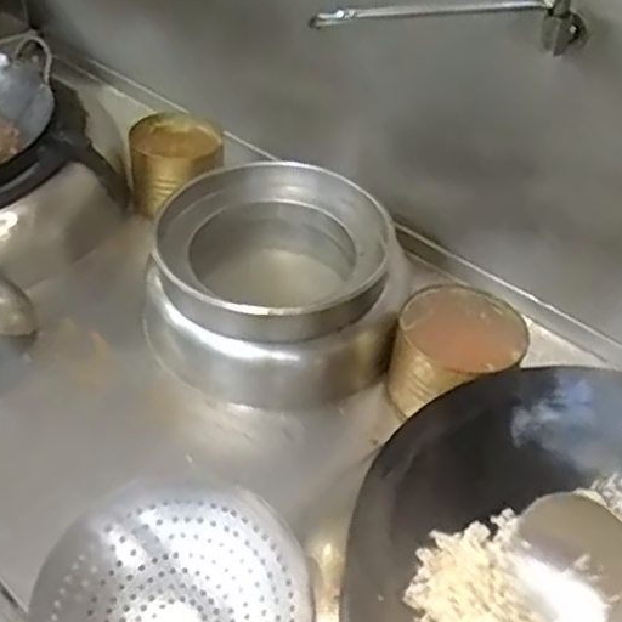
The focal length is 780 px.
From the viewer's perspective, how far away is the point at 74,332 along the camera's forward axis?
1.09 m

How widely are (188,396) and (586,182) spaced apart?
57.6 centimetres

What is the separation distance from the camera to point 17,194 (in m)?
1.10

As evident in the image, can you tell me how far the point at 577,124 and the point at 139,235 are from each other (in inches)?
24.78

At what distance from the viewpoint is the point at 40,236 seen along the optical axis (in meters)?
1.13

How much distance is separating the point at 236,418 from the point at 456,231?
1.543 ft

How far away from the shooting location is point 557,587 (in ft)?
2.21

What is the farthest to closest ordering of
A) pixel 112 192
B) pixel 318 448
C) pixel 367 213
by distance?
pixel 112 192, pixel 367 213, pixel 318 448

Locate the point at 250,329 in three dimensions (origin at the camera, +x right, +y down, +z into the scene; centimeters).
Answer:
(-7.6, 2.4, 97.4)

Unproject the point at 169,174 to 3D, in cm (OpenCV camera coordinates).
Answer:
(-23.1, -22.3, 124.9)

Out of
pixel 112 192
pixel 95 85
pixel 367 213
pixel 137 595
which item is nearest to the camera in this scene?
pixel 137 595

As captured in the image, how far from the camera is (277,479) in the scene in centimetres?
97.4

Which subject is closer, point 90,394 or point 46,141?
point 90,394

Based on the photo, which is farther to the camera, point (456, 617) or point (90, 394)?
point (90, 394)

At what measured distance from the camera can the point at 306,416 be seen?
1038mm

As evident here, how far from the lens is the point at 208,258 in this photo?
1.13 m

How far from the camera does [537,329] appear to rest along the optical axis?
3.853ft

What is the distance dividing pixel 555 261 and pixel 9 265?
31.31 inches

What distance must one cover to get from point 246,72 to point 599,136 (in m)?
1.20

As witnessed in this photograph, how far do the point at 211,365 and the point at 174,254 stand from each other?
0.18 metres

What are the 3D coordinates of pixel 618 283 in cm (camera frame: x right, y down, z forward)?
(41.3, -3.7, 106.3)

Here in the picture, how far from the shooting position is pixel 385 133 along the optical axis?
51.11 inches

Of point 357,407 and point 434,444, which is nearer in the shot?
point 434,444
